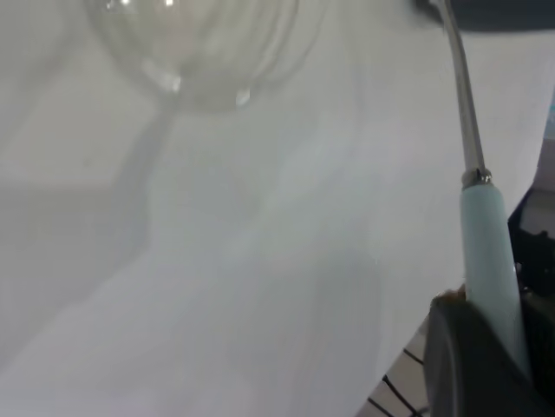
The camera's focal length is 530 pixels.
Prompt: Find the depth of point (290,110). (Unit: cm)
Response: Maybe 23.0 cm.

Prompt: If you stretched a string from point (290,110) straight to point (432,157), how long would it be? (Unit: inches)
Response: It's about 8.0 in.

